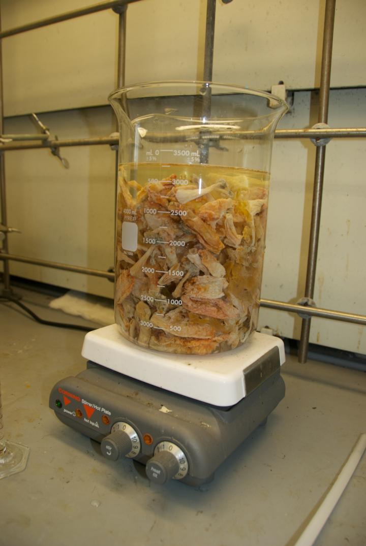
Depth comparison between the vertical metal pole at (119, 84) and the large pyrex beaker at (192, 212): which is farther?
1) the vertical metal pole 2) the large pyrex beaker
1
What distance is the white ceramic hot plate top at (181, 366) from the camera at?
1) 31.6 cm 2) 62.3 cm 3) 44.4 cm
3
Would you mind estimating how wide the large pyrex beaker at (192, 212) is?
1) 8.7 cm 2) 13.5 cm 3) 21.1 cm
2
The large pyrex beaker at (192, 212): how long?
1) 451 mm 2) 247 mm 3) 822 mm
2
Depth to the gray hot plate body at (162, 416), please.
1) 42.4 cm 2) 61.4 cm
1
